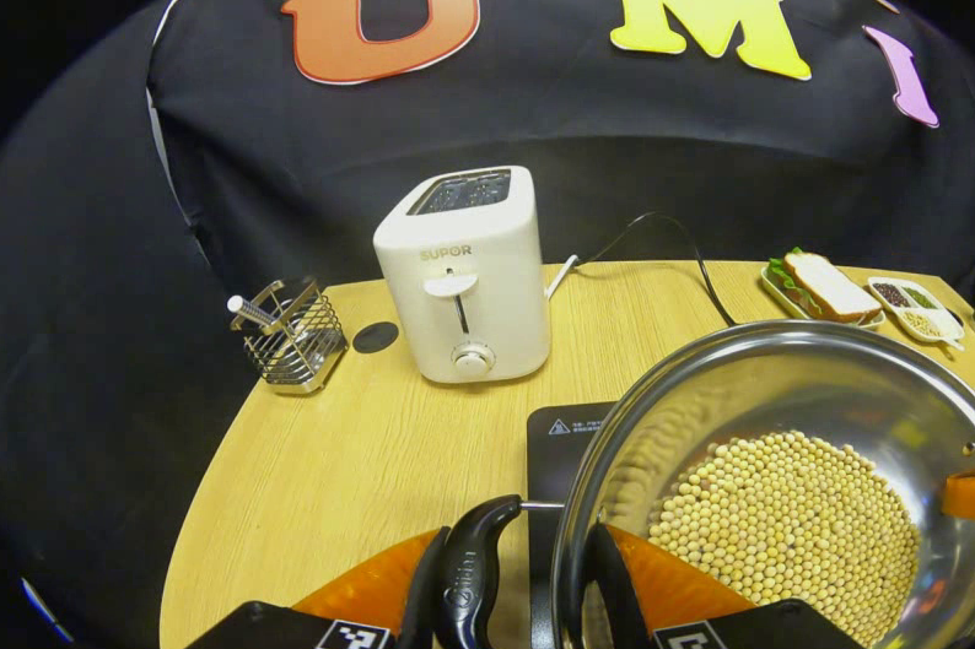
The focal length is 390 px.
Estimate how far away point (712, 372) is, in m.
0.17
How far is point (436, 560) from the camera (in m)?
0.11
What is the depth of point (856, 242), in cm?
51.8
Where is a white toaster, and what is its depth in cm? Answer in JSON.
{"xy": [458, 254], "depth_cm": 23.6}
